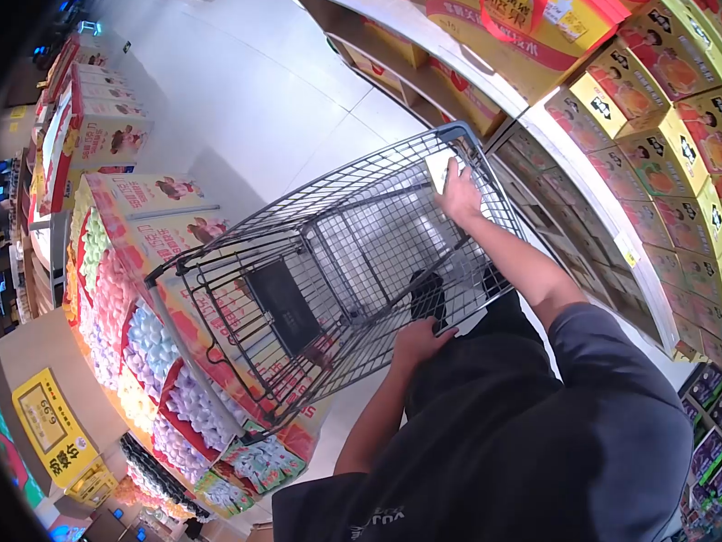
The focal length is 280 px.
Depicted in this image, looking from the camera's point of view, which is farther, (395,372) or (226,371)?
(226,371)

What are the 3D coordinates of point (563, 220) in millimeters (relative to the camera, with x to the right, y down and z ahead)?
(638, -167, 712)

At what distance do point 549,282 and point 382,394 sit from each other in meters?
0.320

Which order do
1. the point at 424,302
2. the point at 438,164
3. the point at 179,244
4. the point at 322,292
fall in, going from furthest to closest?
the point at 179,244, the point at 322,292, the point at 424,302, the point at 438,164

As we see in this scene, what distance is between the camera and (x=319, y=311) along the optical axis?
0.892 meters

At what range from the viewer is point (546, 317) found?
1.032ft

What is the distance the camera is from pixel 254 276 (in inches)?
29.34

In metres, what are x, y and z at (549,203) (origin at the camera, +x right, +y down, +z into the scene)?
(0.584, -0.219, 0.715)

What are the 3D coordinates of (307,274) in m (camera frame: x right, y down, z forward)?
(-0.177, 0.011, 0.909)

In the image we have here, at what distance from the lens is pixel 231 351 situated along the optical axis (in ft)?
3.030

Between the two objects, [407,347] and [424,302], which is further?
[424,302]

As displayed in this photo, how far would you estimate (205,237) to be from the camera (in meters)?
1.249

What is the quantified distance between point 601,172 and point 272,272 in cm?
87.6

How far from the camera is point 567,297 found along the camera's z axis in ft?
0.946

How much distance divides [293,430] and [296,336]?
0.353m

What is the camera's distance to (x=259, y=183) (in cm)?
142.7

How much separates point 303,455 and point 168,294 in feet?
2.414

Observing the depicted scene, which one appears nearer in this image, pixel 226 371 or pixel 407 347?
pixel 407 347

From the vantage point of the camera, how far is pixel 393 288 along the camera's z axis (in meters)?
0.926

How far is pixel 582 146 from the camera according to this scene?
0.387 metres

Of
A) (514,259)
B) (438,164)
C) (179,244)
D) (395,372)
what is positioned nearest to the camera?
(514,259)

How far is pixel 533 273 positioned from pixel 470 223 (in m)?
0.172

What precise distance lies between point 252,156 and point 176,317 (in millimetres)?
991
